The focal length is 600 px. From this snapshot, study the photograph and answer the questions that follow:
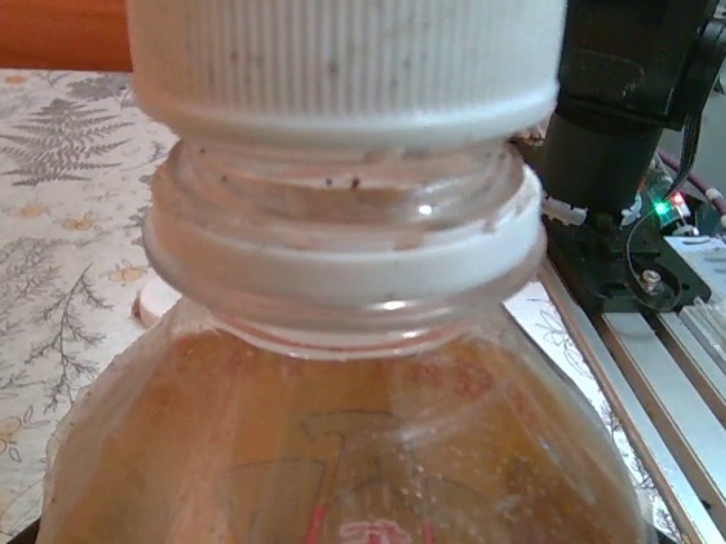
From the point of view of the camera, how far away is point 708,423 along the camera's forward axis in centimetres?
26.1

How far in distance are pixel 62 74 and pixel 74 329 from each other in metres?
0.369

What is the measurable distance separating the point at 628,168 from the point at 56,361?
0.312 m

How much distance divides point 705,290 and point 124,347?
298 mm

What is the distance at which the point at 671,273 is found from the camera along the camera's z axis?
33.3 centimetres

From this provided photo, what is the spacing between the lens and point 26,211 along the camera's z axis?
35.0cm

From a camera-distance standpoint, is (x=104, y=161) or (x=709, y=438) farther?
(x=104, y=161)

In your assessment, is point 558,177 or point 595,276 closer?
point 595,276

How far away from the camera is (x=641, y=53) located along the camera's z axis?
11.72 inches

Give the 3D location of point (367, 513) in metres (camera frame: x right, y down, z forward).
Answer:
(0.000, 0.020, 0.051)

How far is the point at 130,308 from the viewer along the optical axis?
288mm

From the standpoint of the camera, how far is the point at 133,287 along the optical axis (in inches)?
11.88

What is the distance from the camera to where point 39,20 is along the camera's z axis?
1.844 feet

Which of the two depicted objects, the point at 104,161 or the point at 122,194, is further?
the point at 104,161

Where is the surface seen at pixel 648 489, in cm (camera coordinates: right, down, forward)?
(10.9, 8.3, 23.4)

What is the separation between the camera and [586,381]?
277 millimetres

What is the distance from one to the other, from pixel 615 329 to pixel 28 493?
27.0cm
